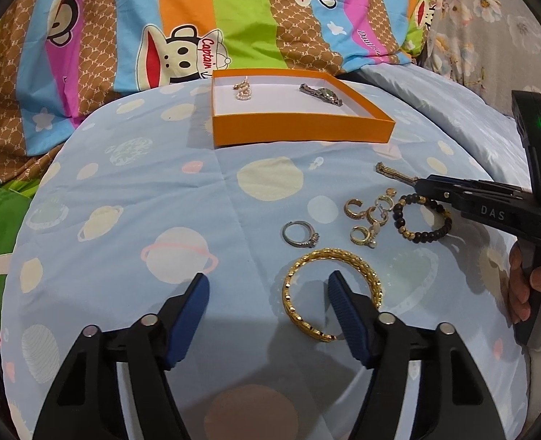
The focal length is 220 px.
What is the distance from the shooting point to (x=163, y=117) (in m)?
0.248

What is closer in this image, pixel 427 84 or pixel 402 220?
pixel 402 220

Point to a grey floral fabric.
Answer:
(491,32)

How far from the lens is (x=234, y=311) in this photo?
0.375ft

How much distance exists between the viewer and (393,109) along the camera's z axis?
13.33 inches

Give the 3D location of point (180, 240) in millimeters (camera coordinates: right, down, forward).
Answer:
(-59, 14, 139)

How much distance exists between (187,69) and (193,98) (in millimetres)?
169

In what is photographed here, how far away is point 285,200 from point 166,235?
9.0 cm

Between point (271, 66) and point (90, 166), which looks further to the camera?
point (271, 66)

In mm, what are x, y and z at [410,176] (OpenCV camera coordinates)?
(151, -46, 202)

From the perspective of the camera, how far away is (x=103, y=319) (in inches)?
3.85

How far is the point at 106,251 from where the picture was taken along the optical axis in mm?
127

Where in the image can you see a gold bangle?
(325, 292)

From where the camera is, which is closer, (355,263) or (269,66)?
(355,263)

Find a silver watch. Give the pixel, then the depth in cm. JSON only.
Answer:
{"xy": [322, 94], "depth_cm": 30.8}

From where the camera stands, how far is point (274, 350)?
0.335 feet

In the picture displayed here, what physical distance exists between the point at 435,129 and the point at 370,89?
6.98 inches

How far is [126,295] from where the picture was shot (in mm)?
111

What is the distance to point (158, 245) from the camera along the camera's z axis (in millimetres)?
135

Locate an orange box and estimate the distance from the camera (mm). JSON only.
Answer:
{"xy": [303, 128], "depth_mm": 207}

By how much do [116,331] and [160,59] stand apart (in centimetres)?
50.8

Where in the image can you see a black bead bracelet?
(421, 216)

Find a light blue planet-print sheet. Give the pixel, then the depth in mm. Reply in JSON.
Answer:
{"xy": [159, 206], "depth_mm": 156}
